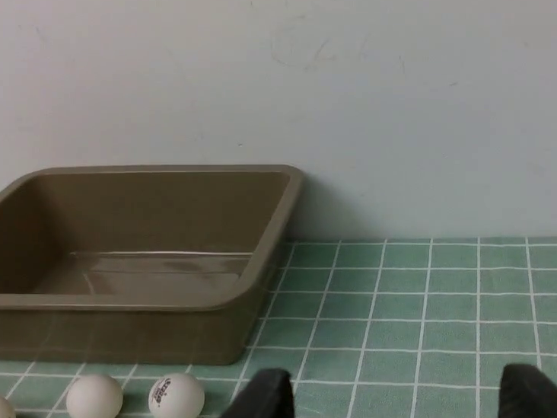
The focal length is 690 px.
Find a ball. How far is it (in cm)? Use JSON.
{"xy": [175, 400], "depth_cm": 51.2}
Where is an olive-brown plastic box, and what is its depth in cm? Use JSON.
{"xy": [107, 266], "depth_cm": 73.5}
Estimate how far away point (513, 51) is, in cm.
60.6
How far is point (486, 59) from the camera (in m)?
0.61
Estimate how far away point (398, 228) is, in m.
0.73
